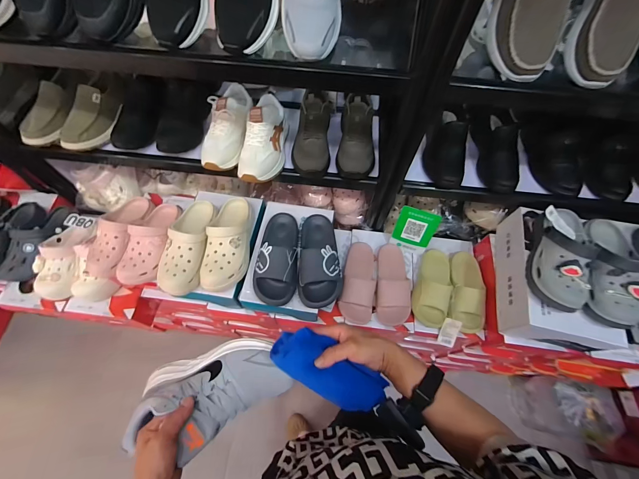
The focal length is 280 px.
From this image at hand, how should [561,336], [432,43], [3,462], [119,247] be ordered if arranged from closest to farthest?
[432,43] → [561,336] → [119,247] → [3,462]

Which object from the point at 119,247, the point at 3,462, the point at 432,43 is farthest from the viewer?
the point at 3,462

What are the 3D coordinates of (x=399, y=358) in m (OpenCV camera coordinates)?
(0.119, 0.177, 0.417)

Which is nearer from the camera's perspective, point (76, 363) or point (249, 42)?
point (249, 42)

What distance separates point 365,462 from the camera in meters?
0.27

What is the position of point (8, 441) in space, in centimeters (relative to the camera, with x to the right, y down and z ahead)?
(-127.3, 82.7, 115.0)

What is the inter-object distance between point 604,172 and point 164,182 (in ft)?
4.28

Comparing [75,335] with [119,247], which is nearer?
[119,247]

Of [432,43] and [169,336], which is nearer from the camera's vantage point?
[432,43]

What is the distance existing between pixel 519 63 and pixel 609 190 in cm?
52.6

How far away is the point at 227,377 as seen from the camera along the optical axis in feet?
1.41

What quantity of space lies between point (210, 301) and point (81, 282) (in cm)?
35.1

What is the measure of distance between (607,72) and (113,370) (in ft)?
6.16

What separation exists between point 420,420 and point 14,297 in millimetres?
1102

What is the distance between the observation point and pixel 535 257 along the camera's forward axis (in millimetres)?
663

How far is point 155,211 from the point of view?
79.6 cm

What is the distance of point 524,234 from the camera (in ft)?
2.34

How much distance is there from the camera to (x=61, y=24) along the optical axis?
0.50 metres

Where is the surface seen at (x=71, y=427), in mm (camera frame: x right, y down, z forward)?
(-1066, 809, 1206)

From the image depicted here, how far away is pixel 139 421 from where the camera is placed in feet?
1.37

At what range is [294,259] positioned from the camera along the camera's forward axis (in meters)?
0.73

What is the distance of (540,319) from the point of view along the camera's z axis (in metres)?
0.62

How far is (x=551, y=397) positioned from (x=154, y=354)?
1.72m
